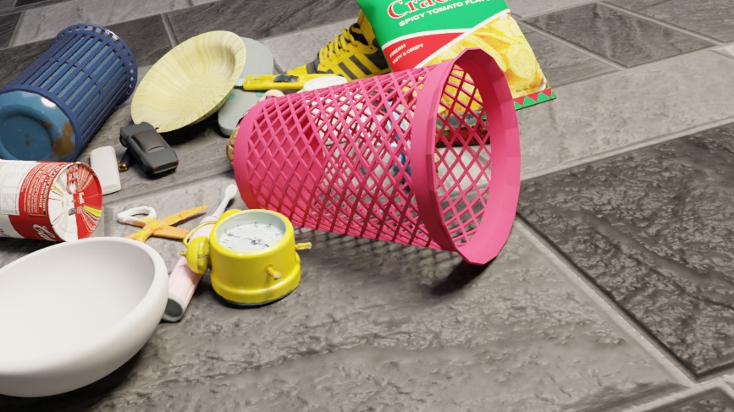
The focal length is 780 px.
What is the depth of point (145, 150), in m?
0.96
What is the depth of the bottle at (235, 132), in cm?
96.1
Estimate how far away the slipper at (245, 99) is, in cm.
113.0
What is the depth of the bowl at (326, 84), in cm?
98.9
